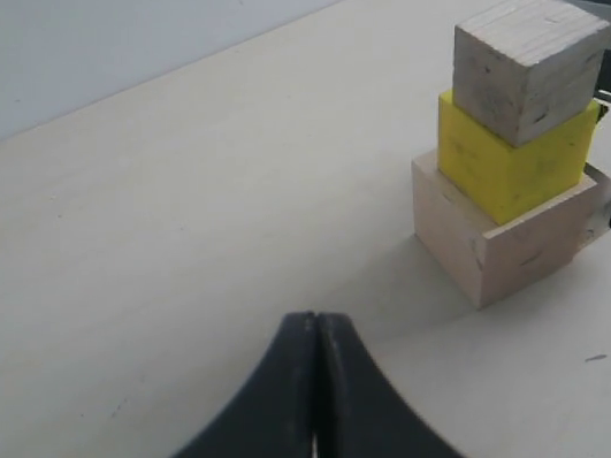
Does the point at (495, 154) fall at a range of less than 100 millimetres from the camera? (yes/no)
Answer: no
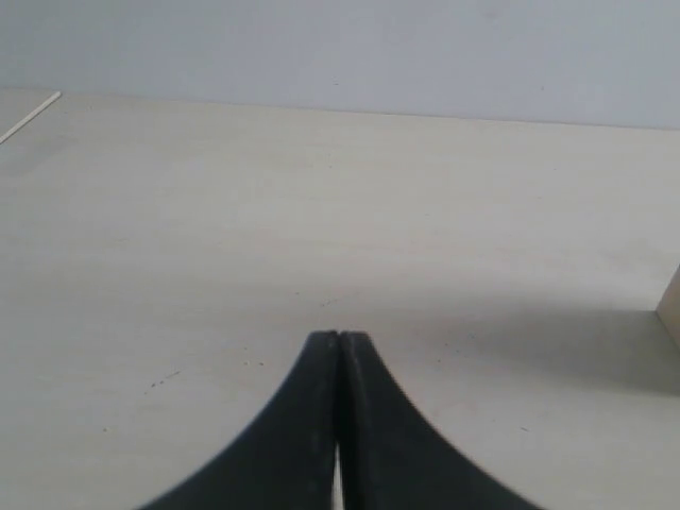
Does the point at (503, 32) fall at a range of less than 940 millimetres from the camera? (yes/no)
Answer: yes
